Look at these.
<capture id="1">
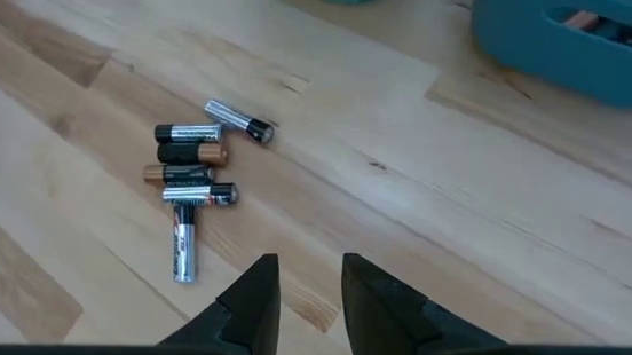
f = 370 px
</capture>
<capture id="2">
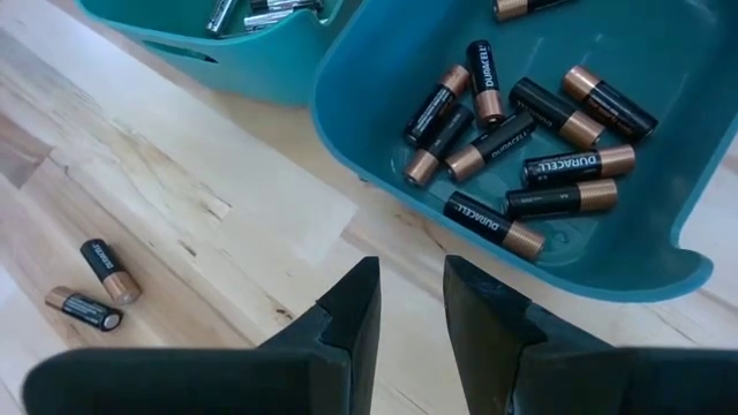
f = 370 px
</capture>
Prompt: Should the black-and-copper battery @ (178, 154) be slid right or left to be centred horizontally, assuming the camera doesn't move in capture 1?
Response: right

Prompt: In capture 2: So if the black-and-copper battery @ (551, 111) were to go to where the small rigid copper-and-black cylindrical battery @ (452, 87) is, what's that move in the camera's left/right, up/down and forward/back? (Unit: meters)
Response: 0.047 to the left, 0.018 up and 0.016 forward

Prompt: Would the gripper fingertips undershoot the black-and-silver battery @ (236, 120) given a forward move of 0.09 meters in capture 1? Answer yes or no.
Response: Yes

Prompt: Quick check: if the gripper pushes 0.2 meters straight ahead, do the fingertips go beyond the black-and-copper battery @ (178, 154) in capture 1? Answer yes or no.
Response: Yes

